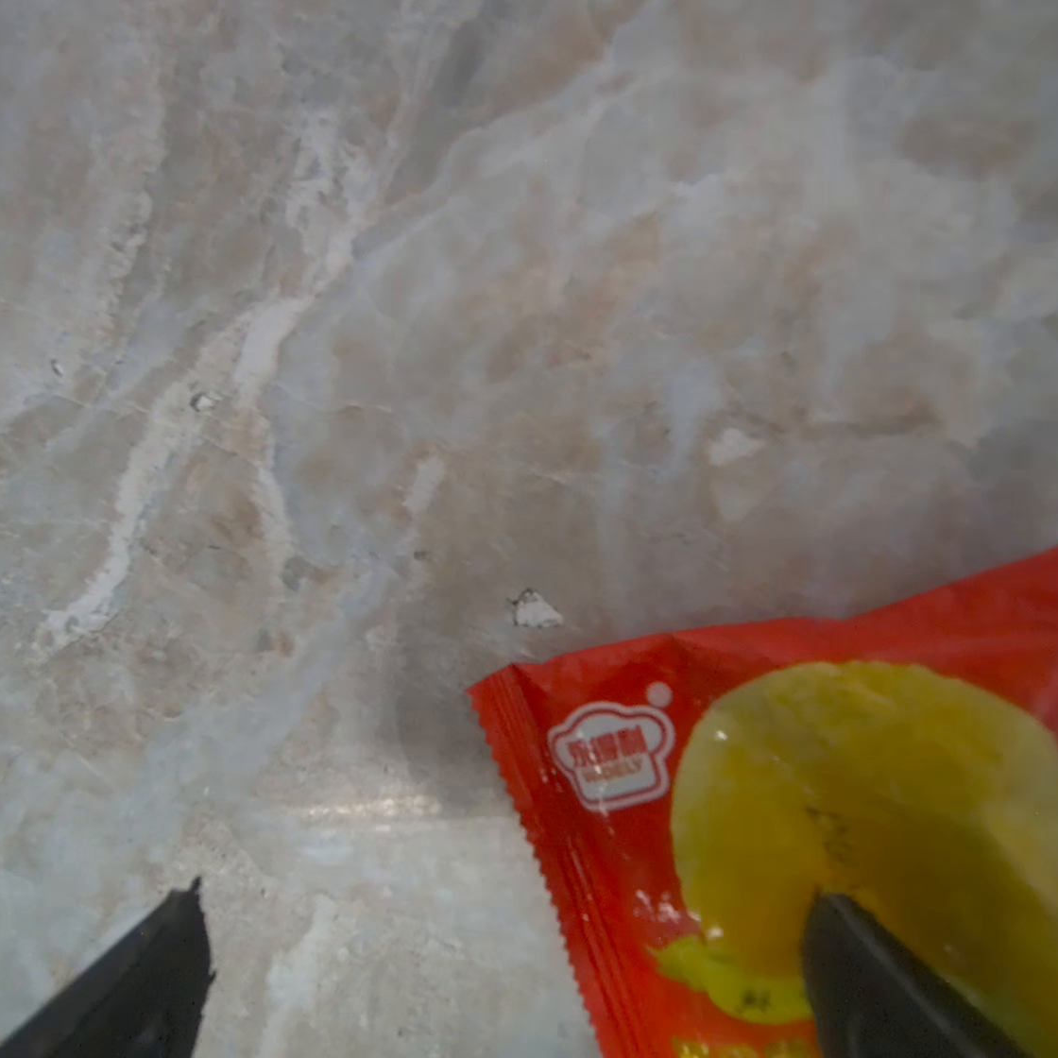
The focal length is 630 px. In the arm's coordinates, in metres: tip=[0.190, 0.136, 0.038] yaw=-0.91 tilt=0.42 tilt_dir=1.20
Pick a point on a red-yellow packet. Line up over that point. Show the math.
Red-yellow packet: pixel (1039, 631)
Where the gripper would land: (525, 861)
Gap right in the picture ≈ 0.072 m
Gap up in the picture ≈ 0.043 m
Picture right, in the arm's axes = (cos(yaw), sin(yaw)) = (cos(-0.91), sin(-0.91)) = (0.614, -0.790)
Picture up, in the arm's axes = (-sin(yaw), cos(yaw)) = (0.790, 0.614)
Move = gap right · picture right + gap up · picture up = 0.072 · (0.614, -0.790) + 0.043 · (0.790, 0.614) = (0.078, -0.030) m
Goal = tip + move = (0.190, 0.136) + (0.078, -0.030) = (0.268, 0.106) m
Length of the move = √(0.078² + (-0.030)²) = 0.084 m
Lined up already (within 0.02 m)? 0.084 ≥ 0.02, so no
